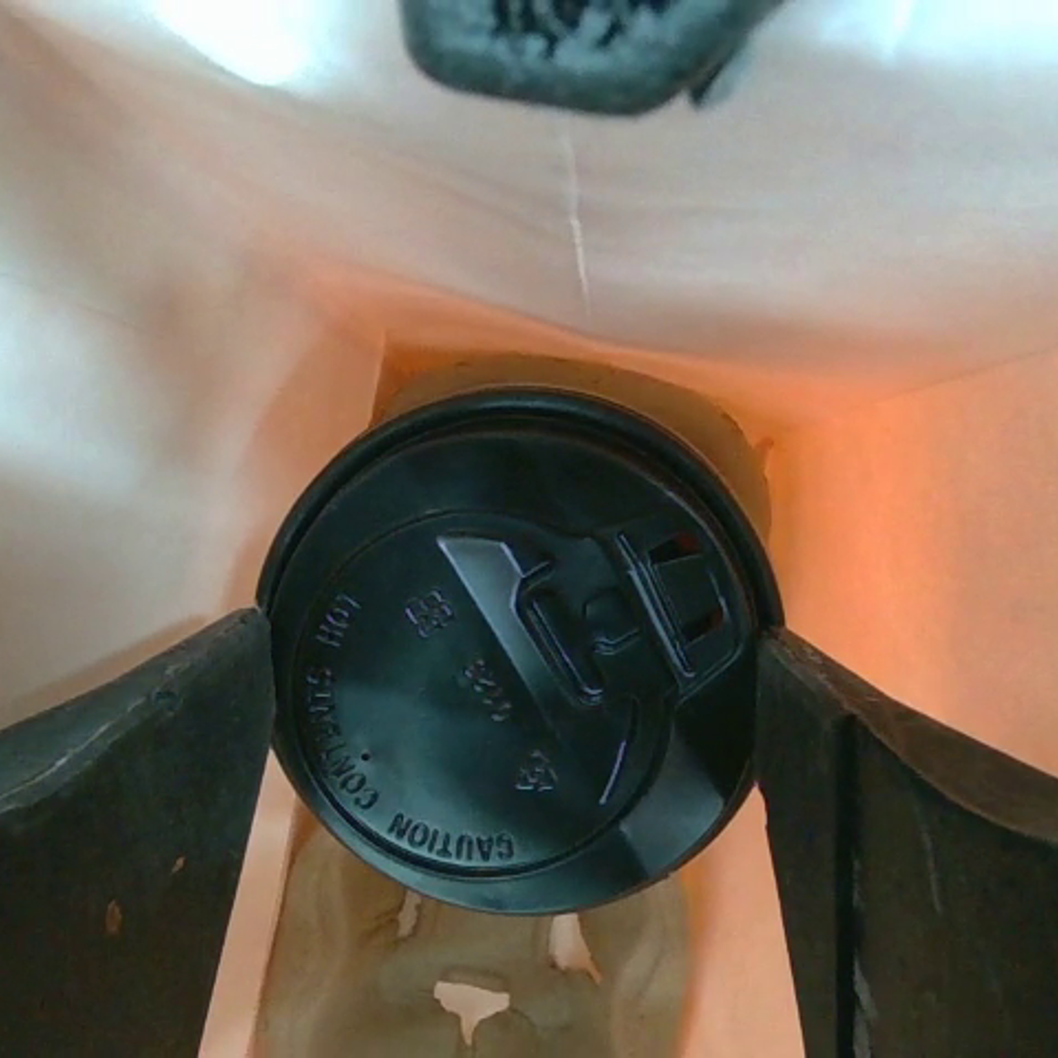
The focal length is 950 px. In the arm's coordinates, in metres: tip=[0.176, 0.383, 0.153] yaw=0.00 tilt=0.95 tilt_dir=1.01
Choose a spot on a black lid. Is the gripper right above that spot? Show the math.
Black lid: at (521, 596)
Spot straight below the gripper: (510, 638)
Error right in the image ~ -0.002 m
Error up in the image ~ 0.008 m
Image right, in the arm's axes = (cos(yaw), sin(yaw)) = (cos(0.00), sin(0.00)) = (1.000, 0.000)
Image up, in the arm's axes = (-sin(yaw), cos(yaw)) = (0.000, 1.000)
Move = error right * image right + error up * image up = -0.002 * (1.000, 0.000) + 0.008 * (0.000, 1.000) = (-0.002, 0.008) m
Target = tip + move = (0.176, 0.383) + (-0.002, 0.008) = (0.174, 0.391) m
Distance to move = sqrt((-0.002)**2 + 0.008**2) = 0.008 m
Lined up (within 0.02 m)? 0.008 < 0.02, so yes
